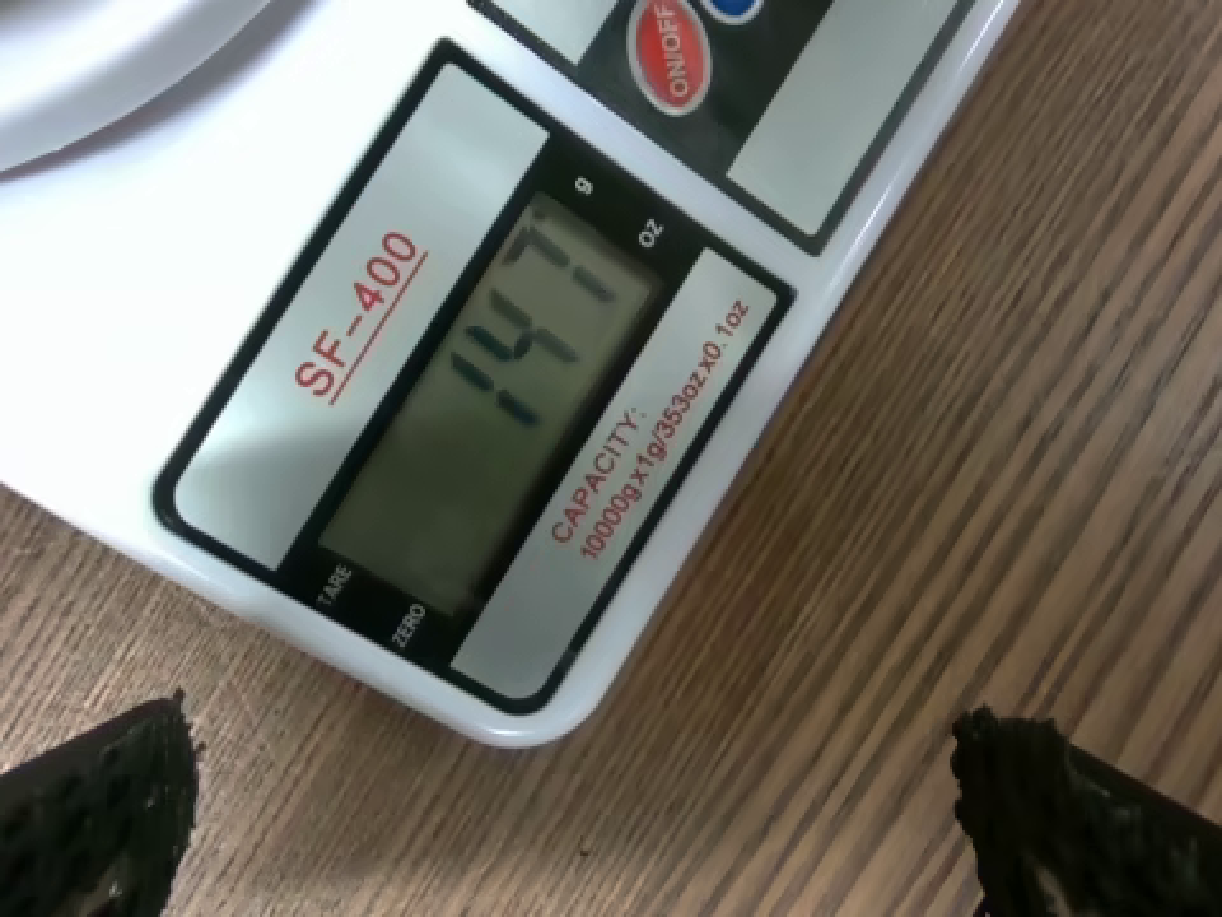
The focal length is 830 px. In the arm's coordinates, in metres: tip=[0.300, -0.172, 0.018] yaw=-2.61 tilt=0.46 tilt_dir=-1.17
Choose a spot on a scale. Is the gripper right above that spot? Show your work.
Scale: at (372, 334)
Going straight down, the gripper lands at: (584, 715)
Error right in the image ≈ -0.027 m
Error up in the image ≈ 0.048 m
Image right, in the arm's axes = (cos(yaw), sin(yaw)) = (cos(-2.61), sin(-2.61)) = (-0.862, -0.507)
Image up, in the arm's axes = (-sin(yaw), cos(yaw)) = (0.507, -0.862)
Move = error right × image right + error up × image up = -0.027 × (-0.862, -0.507) + 0.048 × (0.507, -0.862) = (0.048, -0.028) m
Goal = tip + move = (0.300, -0.172) + (0.048, -0.028) = (0.348, -0.200) m
Length of the move = √(0.048² + (-0.028)²) = 0.056 m
Lined up (within 0.02 m)? 0.056 ≥ 0.02, so no
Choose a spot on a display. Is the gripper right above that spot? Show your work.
Display: at (530, 347)
Going straight down, the gripper lands at: (584, 715)
Error right in the image ≈ -0.008 m
Error up in the image ≈ 0.048 m
Image right, in the arm's axes = (cos(yaw), sin(yaw)) = (cos(-2.61), sin(-2.61)) = (-0.862, -0.507)
Image up, in the arm's axes = (-sin(yaw), cos(yaw)) = (0.507, -0.862)
Move = error right × image right + error up × image up = -0.008 × (-0.862, -0.507) + 0.048 × (0.507, -0.862) = (0.031, -0.037) m
Goal = tip + move = (0.300, -0.172) + (0.031, -0.037) = (0.331, -0.209) m
Length of the move = √(0.031² + (-0.037)²) = 0.048 m
Lined up (within 0.02 m)? 0.048 ≥ 0.02, so no
